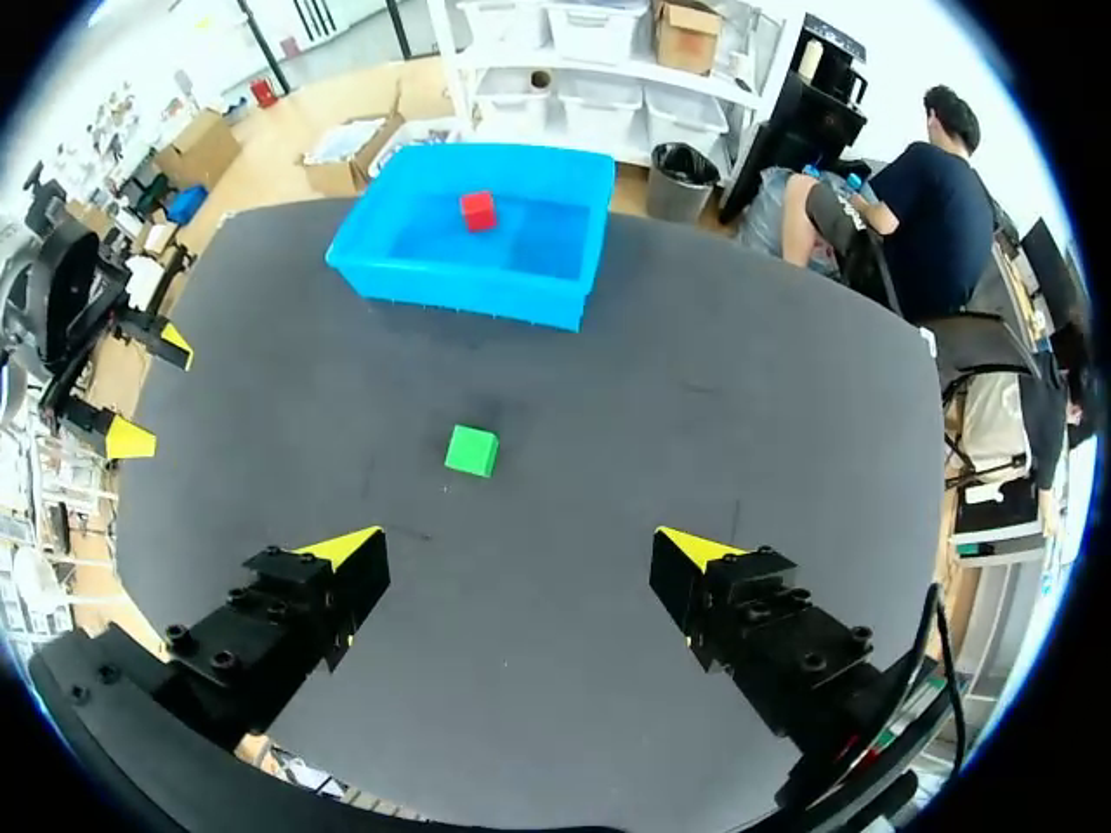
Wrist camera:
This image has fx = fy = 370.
Would the gripper need to open wider for the blue plastic box at (403, 247) than for the green cube at (473, 450)?
Answer:
yes
If a gripper carried one of them right in front of its camera, which would leave less of the scene visible, the green cube at (473, 450) or the blue plastic box at (403, 247)?
Answer:
the blue plastic box
